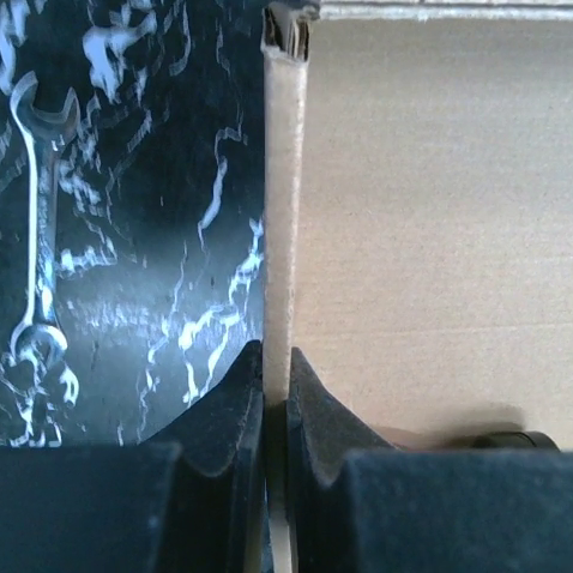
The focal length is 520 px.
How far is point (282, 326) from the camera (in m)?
0.122
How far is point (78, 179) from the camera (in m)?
0.332
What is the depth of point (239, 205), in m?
0.376
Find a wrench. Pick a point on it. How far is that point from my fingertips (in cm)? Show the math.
Where the fingertips would meet: pixel (274, 354), depth ≈ 14.9 cm
Wrench: pixel (47, 126), depth ≈ 31.8 cm
Ahead = object depth - fingertip depth = 31.8 - 14.9 = 16.9 cm
Right of the fingertips ≈ -14.3 cm
Down from the fingertips ≈ -12.0 cm
Total distance = √(ahead² + right² + down²) = √(16.9² + (-14.3)² + (-12.0)²) = 25.2 cm
